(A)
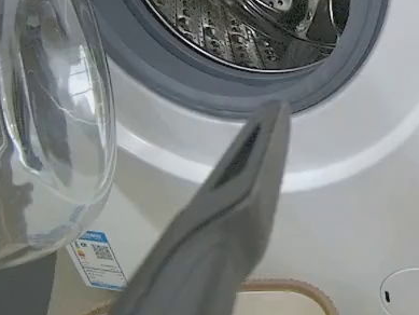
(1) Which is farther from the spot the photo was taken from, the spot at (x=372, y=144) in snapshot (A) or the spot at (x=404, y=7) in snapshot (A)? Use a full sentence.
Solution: Comparing how far the spot at (x=372, y=144) in snapshot (A) and the spot at (x=404, y=7) in snapshot (A) are from the camera, the farther is the spot at (x=372, y=144) in snapshot (A).
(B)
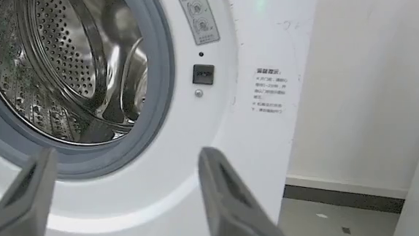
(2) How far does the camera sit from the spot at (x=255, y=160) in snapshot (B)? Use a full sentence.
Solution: Measured from the camera, the spot at (x=255, y=160) in snapshot (B) is 419 mm away.
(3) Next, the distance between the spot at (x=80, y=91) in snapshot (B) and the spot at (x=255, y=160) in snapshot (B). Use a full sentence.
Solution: The actual distance between the spot at (x=80, y=91) in snapshot (B) and the spot at (x=255, y=160) in snapshot (B) is close to 552 mm.
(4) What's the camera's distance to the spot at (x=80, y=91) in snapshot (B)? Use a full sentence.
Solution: The spot at (x=80, y=91) in snapshot (B) is at a depth of 825 mm.
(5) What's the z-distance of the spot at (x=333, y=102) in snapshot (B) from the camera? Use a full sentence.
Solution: The image puts the spot at (x=333, y=102) in snapshot (B) at a depth of 918 mm.
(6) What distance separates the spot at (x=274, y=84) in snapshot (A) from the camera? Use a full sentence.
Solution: The image puts the spot at (x=274, y=84) in snapshot (A) at a depth of 556 mm.
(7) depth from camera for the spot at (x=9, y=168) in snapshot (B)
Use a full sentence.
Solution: Relative to the camera, the spot at (x=9, y=168) in snapshot (B) sits at a depth of 488 mm.
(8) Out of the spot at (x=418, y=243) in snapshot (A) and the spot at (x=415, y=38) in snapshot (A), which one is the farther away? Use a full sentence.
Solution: Given the spot at (x=418, y=243) in snapshot (A) and the spot at (x=415, y=38) in snapshot (A), the farther one from the lens is the spot at (x=418, y=243) in snapshot (A).
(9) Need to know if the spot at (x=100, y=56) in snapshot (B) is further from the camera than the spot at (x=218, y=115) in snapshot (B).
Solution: Yep
